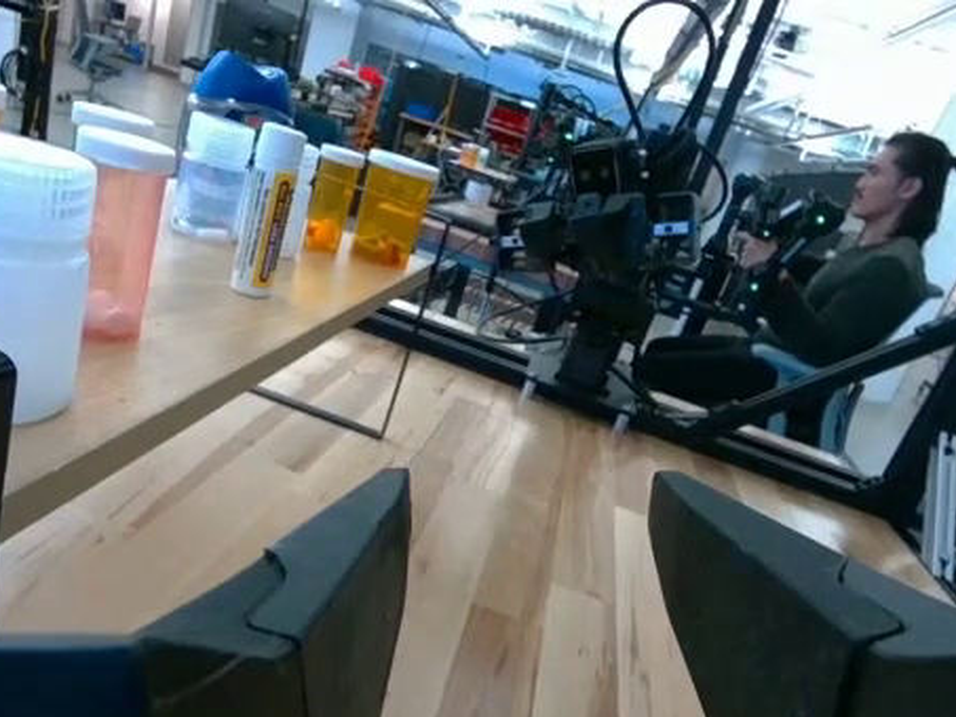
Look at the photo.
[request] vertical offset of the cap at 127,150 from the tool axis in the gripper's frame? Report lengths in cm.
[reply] up by 5.2
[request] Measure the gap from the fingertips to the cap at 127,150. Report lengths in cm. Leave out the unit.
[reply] 15.8
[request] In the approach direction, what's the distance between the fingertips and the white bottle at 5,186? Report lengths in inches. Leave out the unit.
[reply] 1.6
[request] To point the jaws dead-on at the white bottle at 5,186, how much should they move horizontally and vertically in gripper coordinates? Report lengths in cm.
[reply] left by 10.4; up by 4.7
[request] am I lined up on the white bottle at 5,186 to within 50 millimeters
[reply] No.
